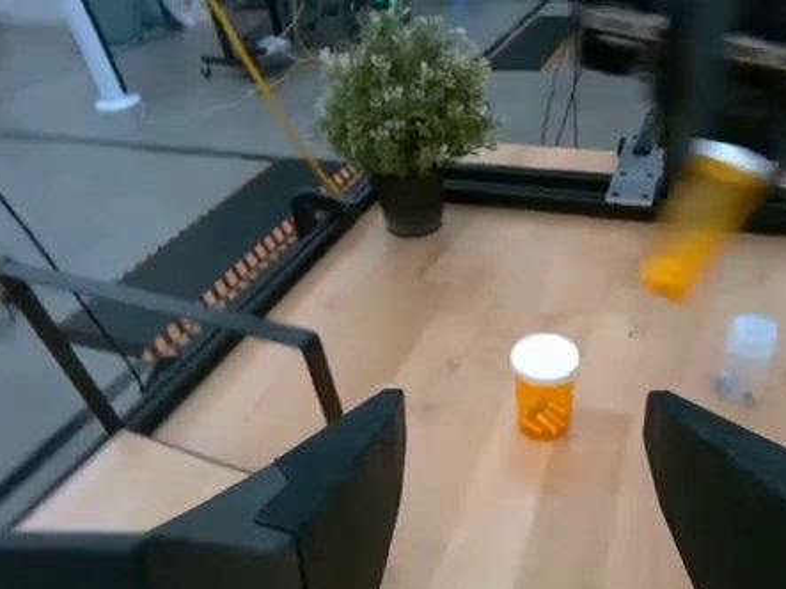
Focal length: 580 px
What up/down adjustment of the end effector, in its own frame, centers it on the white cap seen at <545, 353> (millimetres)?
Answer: down: 94
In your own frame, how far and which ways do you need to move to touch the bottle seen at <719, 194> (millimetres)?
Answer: right: 83, up: 28, forward: 125
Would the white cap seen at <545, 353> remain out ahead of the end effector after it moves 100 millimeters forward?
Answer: yes
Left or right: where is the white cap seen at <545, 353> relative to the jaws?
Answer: right
